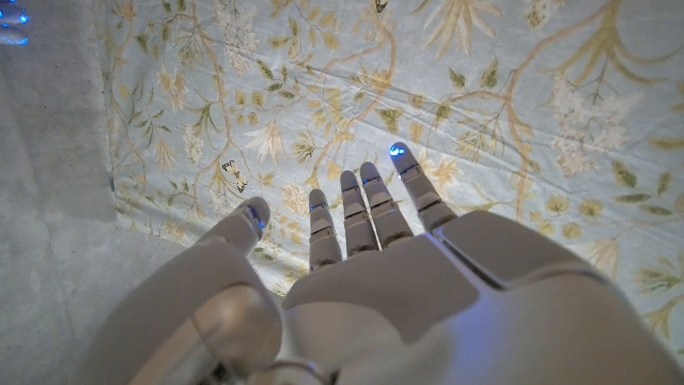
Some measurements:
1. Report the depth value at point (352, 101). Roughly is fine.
50 cm.
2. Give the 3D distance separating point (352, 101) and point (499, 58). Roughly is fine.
26 cm.
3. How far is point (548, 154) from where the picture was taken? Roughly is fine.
41 cm.
